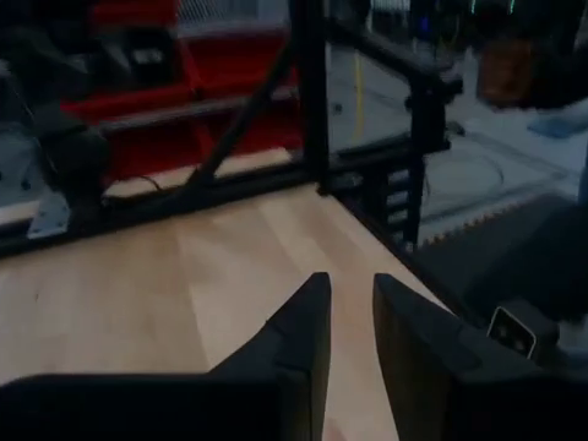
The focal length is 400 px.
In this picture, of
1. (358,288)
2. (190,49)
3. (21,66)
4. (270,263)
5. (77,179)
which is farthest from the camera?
(190,49)

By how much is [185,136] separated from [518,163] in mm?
2108

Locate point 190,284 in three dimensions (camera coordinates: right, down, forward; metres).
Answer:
(-0.124, 0.078, 0.485)

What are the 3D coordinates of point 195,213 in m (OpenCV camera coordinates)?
(-0.153, -0.011, 0.630)

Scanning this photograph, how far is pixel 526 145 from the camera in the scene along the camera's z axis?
2.80 meters

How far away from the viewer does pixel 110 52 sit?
38.6cm

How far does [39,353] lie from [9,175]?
2993 millimetres

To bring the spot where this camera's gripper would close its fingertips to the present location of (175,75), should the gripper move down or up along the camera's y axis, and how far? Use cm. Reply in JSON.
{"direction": "up", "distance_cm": 18.2}

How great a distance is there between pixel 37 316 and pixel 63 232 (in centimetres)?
15.5

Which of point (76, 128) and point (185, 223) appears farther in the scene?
point (185, 223)

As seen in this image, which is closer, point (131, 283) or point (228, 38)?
point (131, 283)

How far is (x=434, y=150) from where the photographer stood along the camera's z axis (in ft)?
2.49

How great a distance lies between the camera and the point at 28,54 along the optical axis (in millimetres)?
351

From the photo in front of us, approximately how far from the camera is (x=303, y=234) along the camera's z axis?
1.838ft

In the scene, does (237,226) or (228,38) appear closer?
(237,226)

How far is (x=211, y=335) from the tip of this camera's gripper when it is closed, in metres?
0.34

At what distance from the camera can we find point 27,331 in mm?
437

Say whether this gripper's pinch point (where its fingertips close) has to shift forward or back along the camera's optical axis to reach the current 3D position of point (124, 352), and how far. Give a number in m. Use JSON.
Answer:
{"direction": "forward", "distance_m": 0.295}

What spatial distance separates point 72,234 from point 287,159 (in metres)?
0.39

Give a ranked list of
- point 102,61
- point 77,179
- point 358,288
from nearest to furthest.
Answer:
1. point 102,61
2. point 358,288
3. point 77,179

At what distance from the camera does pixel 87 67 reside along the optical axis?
37.8 centimetres

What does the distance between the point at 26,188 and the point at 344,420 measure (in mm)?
2939

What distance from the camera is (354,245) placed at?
0.53 meters

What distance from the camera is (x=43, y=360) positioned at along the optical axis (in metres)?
0.40

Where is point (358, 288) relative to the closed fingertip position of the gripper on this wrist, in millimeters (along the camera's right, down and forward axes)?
(59, 59, 349)

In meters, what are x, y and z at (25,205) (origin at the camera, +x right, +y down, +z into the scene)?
(-0.447, -0.025, 0.682)

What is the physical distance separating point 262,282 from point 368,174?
0.34m
